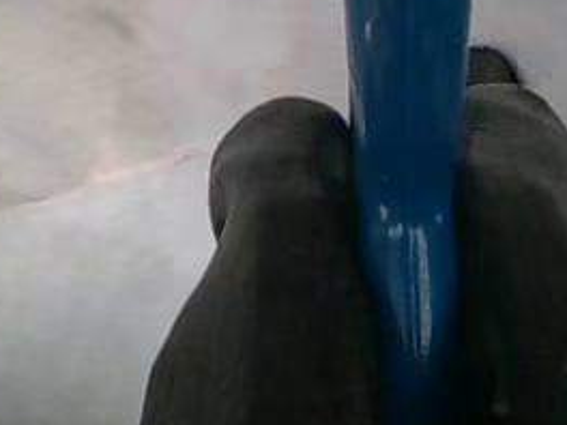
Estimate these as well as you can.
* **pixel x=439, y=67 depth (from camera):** 6.8 centimetres
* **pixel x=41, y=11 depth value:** 63.2 centimetres
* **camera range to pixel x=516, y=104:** 9.2 centimetres
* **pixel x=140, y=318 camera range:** 67.2 centimetres
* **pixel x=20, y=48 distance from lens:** 63.9 centimetres
